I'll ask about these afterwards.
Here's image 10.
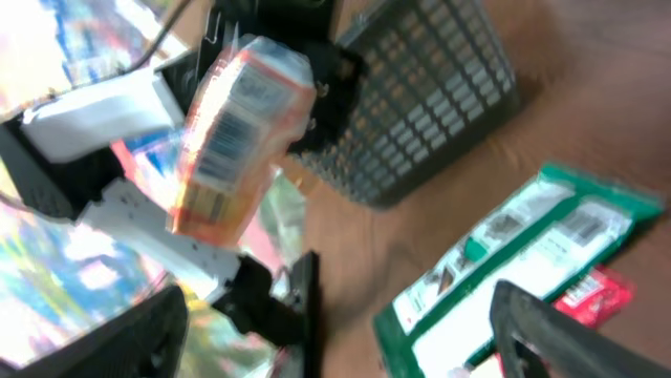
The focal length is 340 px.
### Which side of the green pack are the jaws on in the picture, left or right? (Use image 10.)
Left.

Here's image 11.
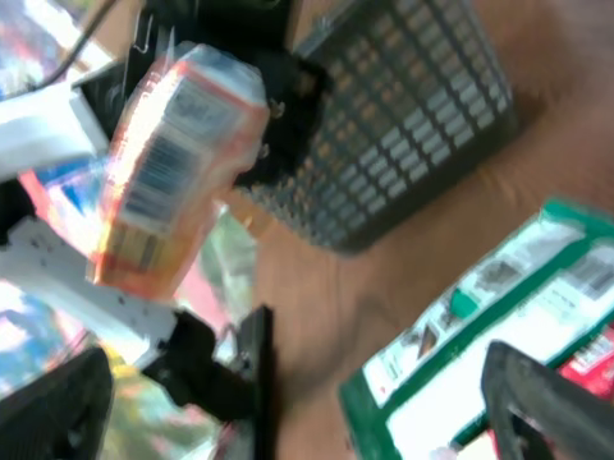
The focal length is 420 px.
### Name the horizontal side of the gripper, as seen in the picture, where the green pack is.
Right.

